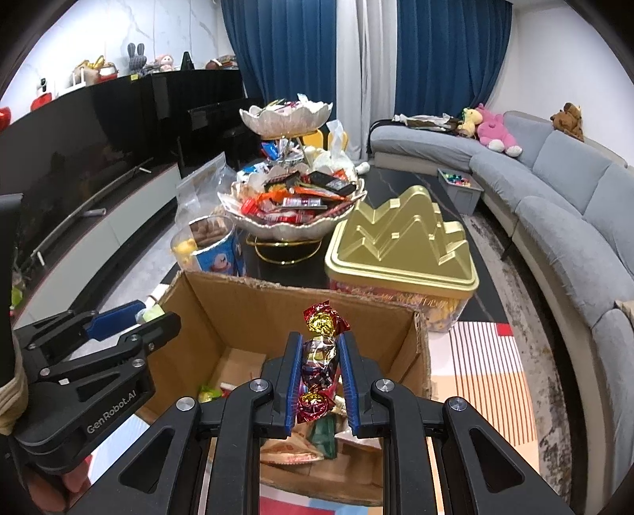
Need the farther of the spot at pixel (126, 365) and the spot at pixel (162, 251) from the camera. Tell me briefly.
Answer:
Looks like the spot at pixel (162, 251).
From the camera, how far is the spot at pixel (190, 250)? Report lengths in inches. Tell me briefly.
Answer:
Approximately 15.5 inches.
between the spot at pixel (284, 220) and the spot at pixel (362, 451) which is further from camera
Tell me briefly.
Answer:
The spot at pixel (284, 220) is farther.
Assess if the spot at pixel (432, 176) is at a larger distance from the camera than the spot at pixel (503, 360).
Answer:
yes
Could you tell me how far apart the spot at pixel (362, 451) and the spot at pixel (190, 250) really are? Report lengths in inches. Tell me briefly.
Answer:
About 16.0 inches.
What's the length of the vector from the spot at pixel (284, 220) to the spot at pixel (126, 365)? Report lengths in inches. Tell me briefly.
Answer:
Just about 13.8 inches.
Find the real distance, not the image one, between the spot at pixel (503, 360) and the spot at pixel (162, 251). Report lengths in inches. Tell me briefly.
Answer:
I'd say 61.3 inches.
